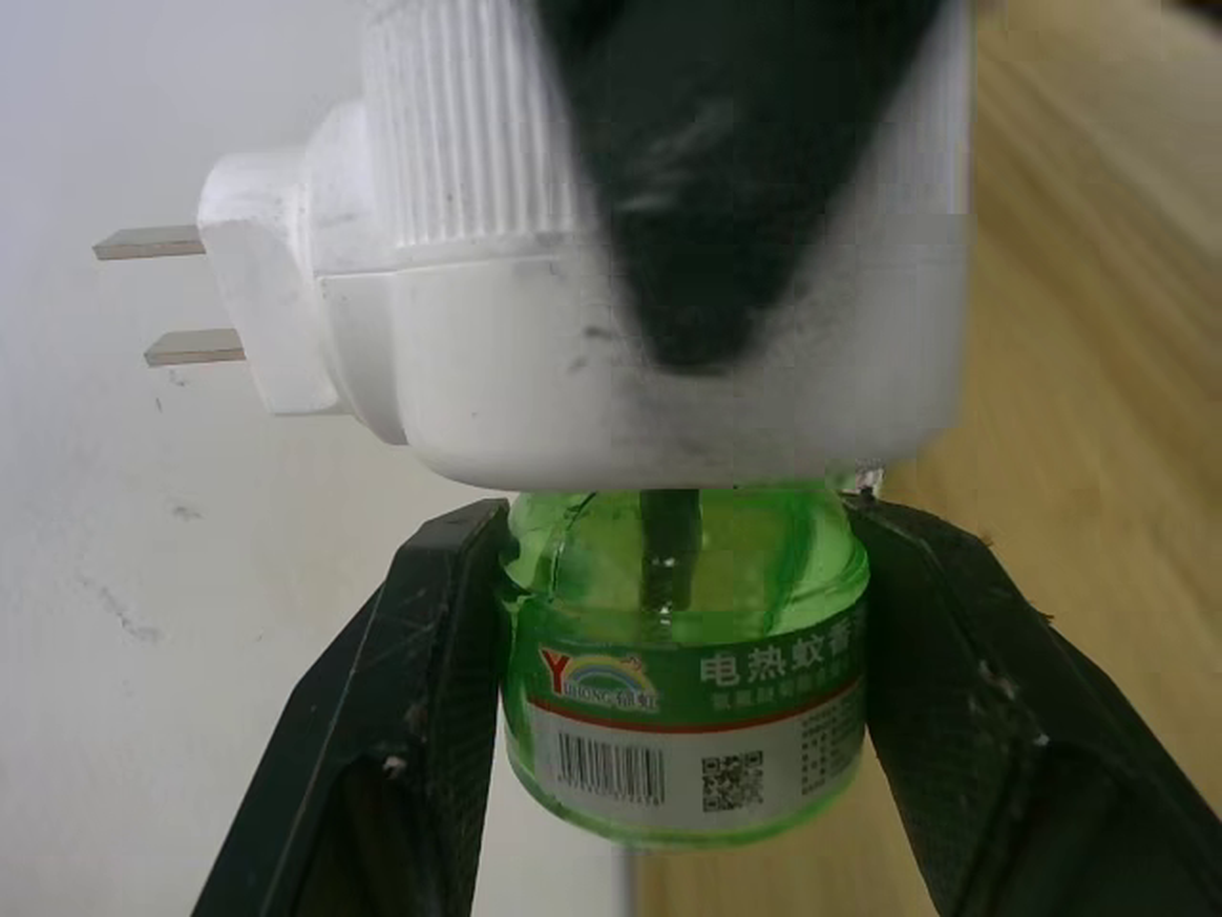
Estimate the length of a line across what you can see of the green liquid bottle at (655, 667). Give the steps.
True size ≈ 3.5 cm
Edges: (508, 670), (861, 664)
Size in the image = √((861 - 508)² + (670 - 664)²) = 353 px
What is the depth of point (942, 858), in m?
0.068
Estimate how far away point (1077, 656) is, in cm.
6.3
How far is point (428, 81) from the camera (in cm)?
5.6
